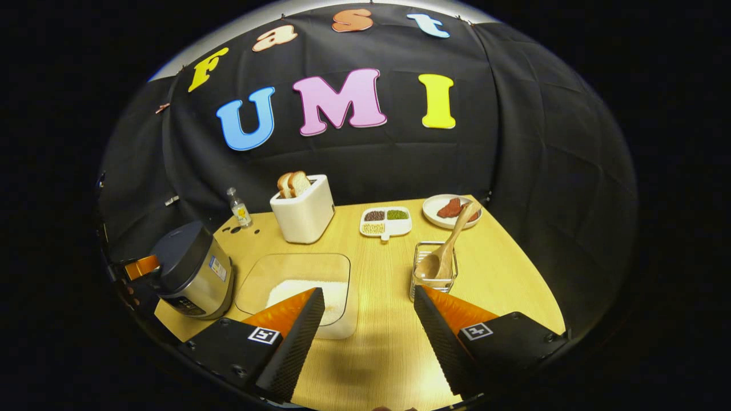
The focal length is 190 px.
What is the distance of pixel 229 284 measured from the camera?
32.4 centimetres

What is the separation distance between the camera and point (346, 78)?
587 millimetres

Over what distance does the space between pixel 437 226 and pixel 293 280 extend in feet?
1.494

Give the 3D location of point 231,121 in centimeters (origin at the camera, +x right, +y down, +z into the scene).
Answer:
(-66.2, -49.9, 60.3)

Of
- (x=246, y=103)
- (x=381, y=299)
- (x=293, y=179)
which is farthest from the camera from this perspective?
(x=246, y=103)

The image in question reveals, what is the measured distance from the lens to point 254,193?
810mm

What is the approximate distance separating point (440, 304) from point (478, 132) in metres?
0.974

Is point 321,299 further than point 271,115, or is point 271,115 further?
point 271,115

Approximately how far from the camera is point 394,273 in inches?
16.07

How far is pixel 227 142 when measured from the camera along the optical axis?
651 mm

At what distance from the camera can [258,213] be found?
801 millimetres

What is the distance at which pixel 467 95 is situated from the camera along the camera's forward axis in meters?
0.622

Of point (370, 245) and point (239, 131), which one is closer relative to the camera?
point (370, 245)

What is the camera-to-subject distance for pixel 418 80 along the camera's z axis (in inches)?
23.50

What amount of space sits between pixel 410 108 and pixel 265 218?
0.861 metres

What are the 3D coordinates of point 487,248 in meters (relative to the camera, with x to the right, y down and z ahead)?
(0.338, 0.119, 0.416)

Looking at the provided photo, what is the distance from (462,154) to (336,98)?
0.666 meters

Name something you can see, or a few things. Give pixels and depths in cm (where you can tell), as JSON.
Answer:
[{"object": "chopstick holder", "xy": [433, 277], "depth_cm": 29.4}, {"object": "rice container", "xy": [309, 286]}]
